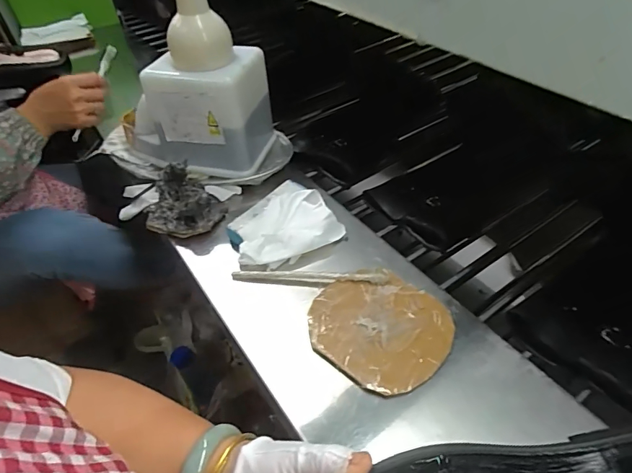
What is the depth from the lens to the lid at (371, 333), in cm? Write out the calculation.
Edge pixels: (324, 287), (436, 372)
Actual span across the view ≈ 15.9 cm
Apparent span = √((436 − 324)² + (372 − 287)²) = 141 px
Focal length ≈ 420 px
Depth = focal length × actual span / apparent span = 420 × 15.9 / 141 = 47.4 cm
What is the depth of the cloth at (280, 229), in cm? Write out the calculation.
Edge pixels: (239, 261), (334, 214)
Actual span across the view ≈ 14.9 cm
Apparent span = √((334 − 239)² + (261 − 214)²) = 106 px
Depth = focal length × actual span / apparent span = 420 × 14.9 / 106 = 59.0 cm
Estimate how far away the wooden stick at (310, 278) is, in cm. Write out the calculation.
Edge pixels: (231, 276), (389, 279)
Actual span across the view ≈ 19.7 cm
Apparent span = √((389 − 231)² + (279 − 276)²) = 158 px
Depth = focal length × actual span / apparent span = 420 × 19.7 / 158 = 52.4 cm
